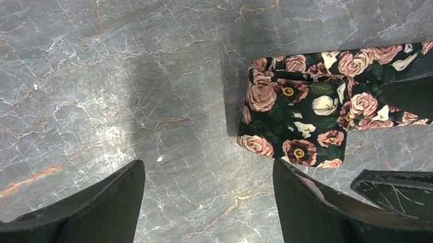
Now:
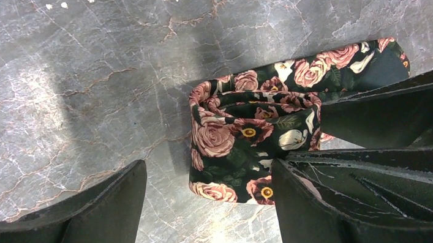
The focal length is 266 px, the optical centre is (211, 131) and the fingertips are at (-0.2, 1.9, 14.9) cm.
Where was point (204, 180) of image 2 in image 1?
[250, 133]
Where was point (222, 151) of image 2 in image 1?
[265, 106]
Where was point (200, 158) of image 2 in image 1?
[249, 112]
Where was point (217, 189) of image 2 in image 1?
[258, 142]
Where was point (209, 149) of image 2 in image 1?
[256, 104]
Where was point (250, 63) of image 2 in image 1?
[301, 49]
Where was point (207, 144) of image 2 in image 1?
[255, 99]
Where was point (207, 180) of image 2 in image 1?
[252, 132]
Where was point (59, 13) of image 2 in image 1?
out of view
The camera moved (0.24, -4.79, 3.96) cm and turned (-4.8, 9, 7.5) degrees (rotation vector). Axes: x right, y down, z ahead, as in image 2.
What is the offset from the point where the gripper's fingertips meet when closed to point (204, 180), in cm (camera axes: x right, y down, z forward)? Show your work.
Match in image 1: (250, 133)
Lens distortion: small
With the camera's turn undone = (250, 133) rotated by (4.8, -9, -7.5) degrees = (207, 108)
Disparity in y = 108 - 180 = -72 px
Pixels from centre = 108 - 131 = -23 px
Depth = (focal length * move down - pixels from centre * move ahead) / disparity = (266 * (-4.79) - (-23) * 3.96) / (-72) = (-1274.14 - (-91.08)) / (-72) = -1183.06 / (-72) = 16.4 cm
Right of the camera = (x - centre x) * depth / focal length = (204 - 211) * 16.4 / 266 = -0.4 cm
Down from the camera = (y - centre y) * depth / focal length = (180 - 131) * 16.4 / 266 = 3.0 cm
Offset = (right, down, depth) - fingertips = (-0.4, 3.0, 16.4) - (-0.2, 1.9, 14.9) = (-0.2, 1.1, 1.5) cm
Between the fingers? no
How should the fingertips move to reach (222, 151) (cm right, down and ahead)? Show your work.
Match in image 1: (265, 106)
Lens distortion: small
With the camera's turn undone = (265, 106) rotated by (4.8, -9, -7.5) degrees = (218, 80)
Disparity in y = 80 - 151 = -71 px
Pixels from centre = 80 - 131 = -51 px
Depth = (focal length * move down - pixels from centre * move ahead) / disparity = (266 * (-4.79) - (-51) * 3.96) / (-71) = (-1274.14 - (-201.96)) / (-71) = -1072.18 / (-71) = 15.1 cm
Right of the camera = (x - centre x) * depth / focal length = (222 - 211) * 15.1 / 266 = 0.6 cm
Down from the camera = (y - centre y) * depth / focal length = (151 - 131) * 15.1 / 266 = 1.1 cm
Offset = (right, down, depth) - fingertips = (0.6, 1.1, 15.1) - (-0.2, 1.9, 14.9) = (0.8, -0.8, 0.2) cm
Between the fingers? maybe
